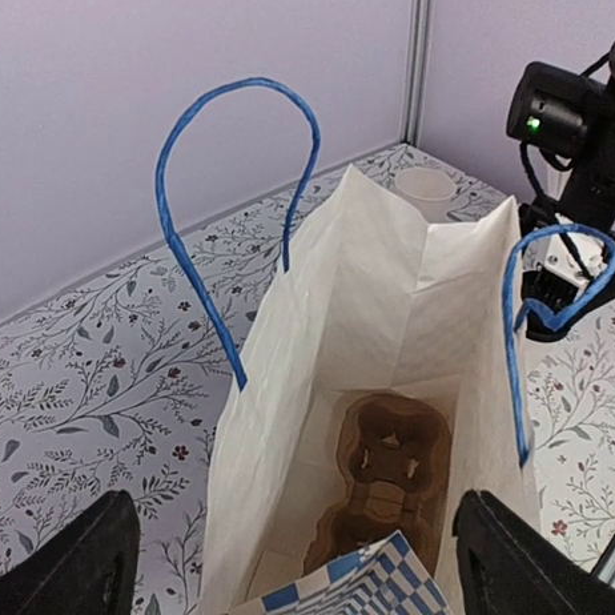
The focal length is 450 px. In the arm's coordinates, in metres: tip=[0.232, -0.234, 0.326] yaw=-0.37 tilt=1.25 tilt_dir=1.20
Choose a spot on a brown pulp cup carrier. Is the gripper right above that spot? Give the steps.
Brown pulp cup carrier: at (393, 455)
Where the gripper would land: below the picture
Gap right in the picture ≈ 0.097 m
Gap up in the picture ≈ 0.160 m
Picture right, in the arm's axes = (cos(yaw), sin(yaw)) = (cos(-0.37), sin(-0.37)) = (0.932, -0.362)
Picture up, in the arm's axes = (-sin(yaw), cos(yaw)) = (0.362, 0.932)
Move = gap right × picture right + gap up × picture up = 0.097 × (0.932, -0.362) + 0.160 × (0.362, 0.932) = (0.148, 0.114) m
New position = tip + move = (0.232, -0.234) + (0.148, 0.114) = (0.380, -0.120) m
Distance to move = √(0.148² + 0.114²) = 0.187 m
Lined up (within 0.02 m)? 0.187 ≥ 0.02, so no
